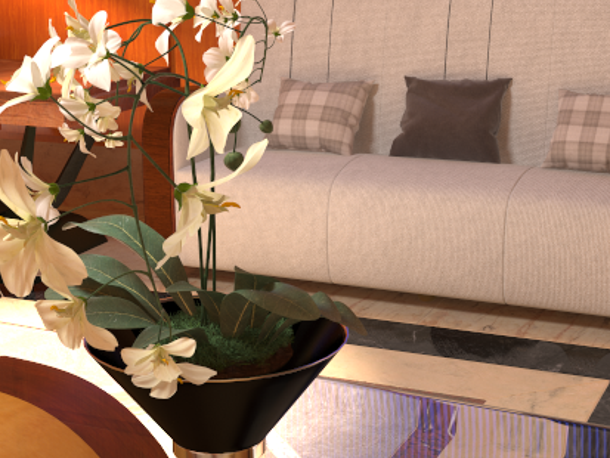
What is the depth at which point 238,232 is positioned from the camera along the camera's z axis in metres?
3.96

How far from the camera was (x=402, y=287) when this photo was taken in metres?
3.80

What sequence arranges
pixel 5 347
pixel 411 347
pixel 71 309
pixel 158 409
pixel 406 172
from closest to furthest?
pixel 71 309 < pixel 158 409 < pixel 5 347 < pixel 411 347 < pixel 406 172

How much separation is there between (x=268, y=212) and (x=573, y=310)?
0.94m

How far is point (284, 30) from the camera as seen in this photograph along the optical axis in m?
1.88

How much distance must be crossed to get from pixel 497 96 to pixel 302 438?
2358 mm

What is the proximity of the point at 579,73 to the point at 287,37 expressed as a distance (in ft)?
3.14

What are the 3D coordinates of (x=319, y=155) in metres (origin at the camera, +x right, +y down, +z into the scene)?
(0.04, -0.22, 4.02)

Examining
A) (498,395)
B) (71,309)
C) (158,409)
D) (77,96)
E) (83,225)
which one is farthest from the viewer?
(498,395)

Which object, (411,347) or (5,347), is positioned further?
(411,347)

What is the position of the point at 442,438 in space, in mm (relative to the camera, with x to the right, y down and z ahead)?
(180, 275, 1730)

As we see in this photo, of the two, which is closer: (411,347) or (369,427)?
(369,427)

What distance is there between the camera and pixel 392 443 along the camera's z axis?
171 cm

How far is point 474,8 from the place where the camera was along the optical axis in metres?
3.99

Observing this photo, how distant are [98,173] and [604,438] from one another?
3.58 metres

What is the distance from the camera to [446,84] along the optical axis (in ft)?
13.1

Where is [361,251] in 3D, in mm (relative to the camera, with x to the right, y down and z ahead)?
(162, 66, 3807)

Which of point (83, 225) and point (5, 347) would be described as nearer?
point (83, 225)

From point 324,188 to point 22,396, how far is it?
2044 millimetres

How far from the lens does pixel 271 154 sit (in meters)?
4.08

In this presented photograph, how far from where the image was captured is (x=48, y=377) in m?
1.96

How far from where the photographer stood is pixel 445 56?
403 cm

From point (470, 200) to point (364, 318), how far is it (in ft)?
1.50
